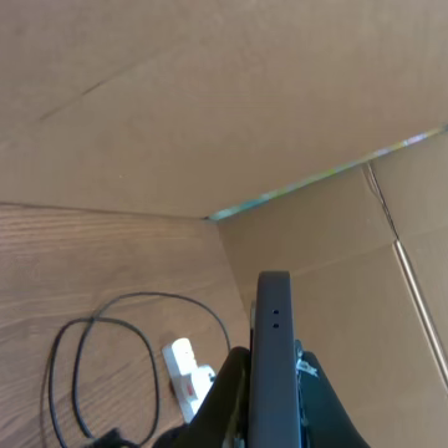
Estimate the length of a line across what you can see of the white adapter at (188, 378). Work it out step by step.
Real span ≈ 7.2 cm
Edges: (173, 384), (213, 370)
Span in the image = √((213 − 173)² + (384 − 370)²) = 42 px
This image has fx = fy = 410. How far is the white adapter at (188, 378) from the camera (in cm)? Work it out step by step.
Depth = focal length × real span / span in the image = 410 × 7.2 / 42 = 70.3 cm
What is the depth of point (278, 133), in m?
0.65
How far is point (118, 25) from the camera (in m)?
0.30
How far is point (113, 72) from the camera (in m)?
0.36
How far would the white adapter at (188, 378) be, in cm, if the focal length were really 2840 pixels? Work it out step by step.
Depth = focal length × real span / span in the image = 2840 × 7.2 / 42 = 486.9 cm
